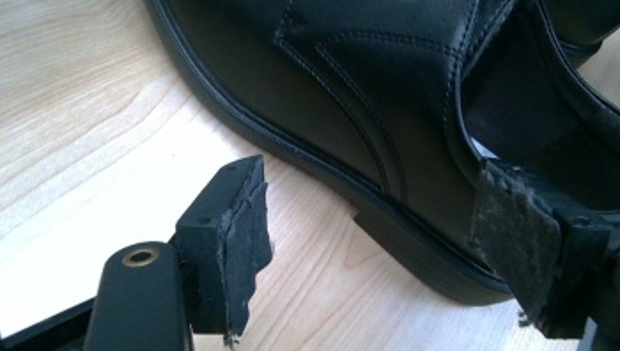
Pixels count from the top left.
### How much more distant from the viewpoint is pixel 328,307 than pixel 185,268? No need to be exact.
10cm

### Report the depth value at pixel 75,7. No need to be exact.
20cm

### Estimate the distance that separates pixel 209,220 and pixel 220,265. No need to be exact.
1cm

